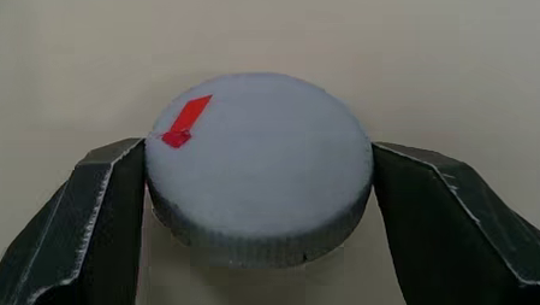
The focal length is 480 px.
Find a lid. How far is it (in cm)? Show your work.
Location: (260, 166)
Edges: (147, 170), (372, 170)
Span in the image = 372 - 147 = 225 px
True span ≈ 4.3 cm
Depth = focal length × true span / span in the image = 480 × 4.3 / 225 = 9.2 cm
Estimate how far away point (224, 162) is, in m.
0.091
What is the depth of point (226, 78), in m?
0.107
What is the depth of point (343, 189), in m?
0.087
